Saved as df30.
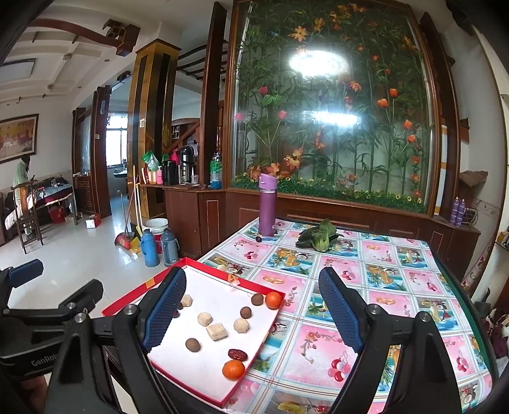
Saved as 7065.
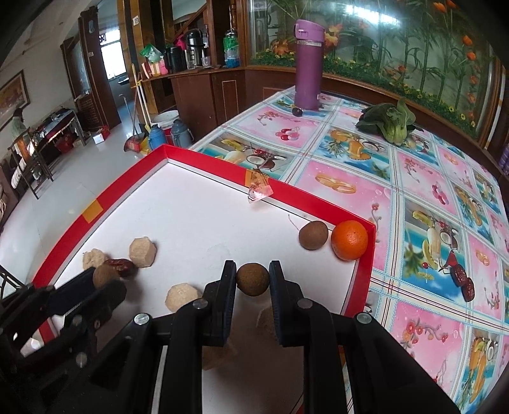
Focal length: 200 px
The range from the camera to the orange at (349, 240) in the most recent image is 0.14 meters.
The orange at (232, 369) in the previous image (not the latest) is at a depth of 0.20 meters.
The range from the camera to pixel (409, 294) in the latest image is 0.13 meters.
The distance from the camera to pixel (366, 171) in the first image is 1.32 meters.
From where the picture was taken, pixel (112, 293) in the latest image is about 0.10 meters away.
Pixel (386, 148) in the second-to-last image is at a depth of 1.21 meters.
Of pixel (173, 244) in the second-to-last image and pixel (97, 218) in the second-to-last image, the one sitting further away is pixel (97, 218) in the second-to-last image.
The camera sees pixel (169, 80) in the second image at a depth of 1.52 meters.
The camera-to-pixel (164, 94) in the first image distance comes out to 1.86 meters.
